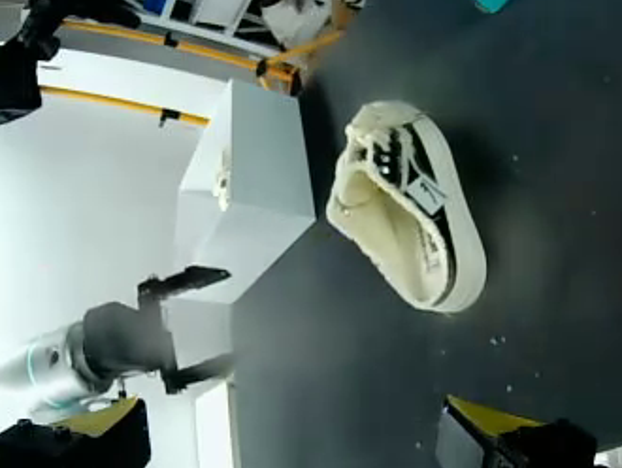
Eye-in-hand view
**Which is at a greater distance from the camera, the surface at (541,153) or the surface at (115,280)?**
The surface at (115,280).

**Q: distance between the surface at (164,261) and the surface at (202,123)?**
About 64.8 cm, straight-line.

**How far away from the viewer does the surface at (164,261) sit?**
I'd say 175.3 cm.

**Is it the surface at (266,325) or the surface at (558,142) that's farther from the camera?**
The surface at (266,325) is the farther one.

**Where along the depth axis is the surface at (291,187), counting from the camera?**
62.4 cm or so.

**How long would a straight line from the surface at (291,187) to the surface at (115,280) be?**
Around 130.4 cm, point to point.

